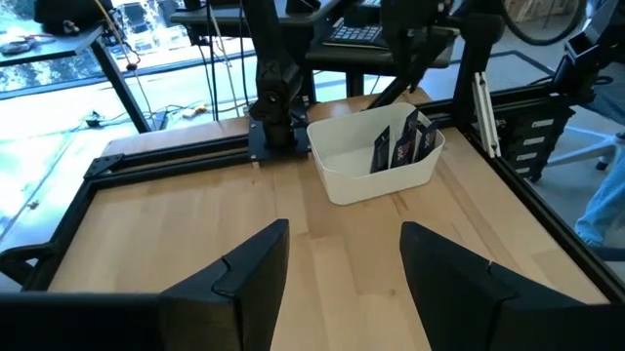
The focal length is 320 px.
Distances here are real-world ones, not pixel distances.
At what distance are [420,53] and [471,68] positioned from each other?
0.639 feet

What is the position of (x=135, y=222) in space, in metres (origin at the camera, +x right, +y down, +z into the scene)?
(-0.302, 0.074, 0.526)

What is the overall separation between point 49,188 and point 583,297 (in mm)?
2554

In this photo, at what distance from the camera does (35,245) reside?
46.6 cm

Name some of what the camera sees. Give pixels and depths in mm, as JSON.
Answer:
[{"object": "white tray", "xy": [369, 185], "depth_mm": 492}]

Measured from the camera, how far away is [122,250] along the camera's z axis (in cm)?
48.7

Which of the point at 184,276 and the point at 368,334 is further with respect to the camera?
the point at 184,276

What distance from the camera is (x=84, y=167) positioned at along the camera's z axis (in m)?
2.091

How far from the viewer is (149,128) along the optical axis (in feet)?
7.212

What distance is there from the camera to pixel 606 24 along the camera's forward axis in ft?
1.774

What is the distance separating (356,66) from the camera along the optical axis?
782mm

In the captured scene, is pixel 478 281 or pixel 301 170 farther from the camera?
pixel 301 170

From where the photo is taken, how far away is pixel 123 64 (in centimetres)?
199.7

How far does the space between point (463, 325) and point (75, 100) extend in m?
3.613

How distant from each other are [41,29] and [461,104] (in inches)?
83.72

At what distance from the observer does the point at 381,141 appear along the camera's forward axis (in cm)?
47.3

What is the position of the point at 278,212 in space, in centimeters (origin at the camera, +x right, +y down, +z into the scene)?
(-5.9, 5.4, 51.4)

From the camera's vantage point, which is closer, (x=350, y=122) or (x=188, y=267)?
(x=188, y=267)
